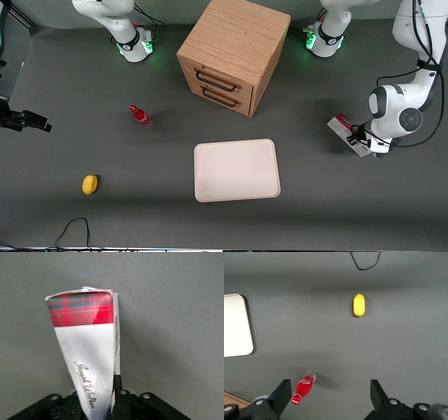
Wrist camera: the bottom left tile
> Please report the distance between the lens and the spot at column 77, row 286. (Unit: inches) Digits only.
6.8
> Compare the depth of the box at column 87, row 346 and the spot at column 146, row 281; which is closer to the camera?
box at column 87, row 346
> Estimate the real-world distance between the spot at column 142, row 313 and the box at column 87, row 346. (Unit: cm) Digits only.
11.4
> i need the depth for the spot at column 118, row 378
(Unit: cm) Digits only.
14.4
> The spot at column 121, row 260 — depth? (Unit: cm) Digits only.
16.1
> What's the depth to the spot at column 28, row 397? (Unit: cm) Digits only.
23.0
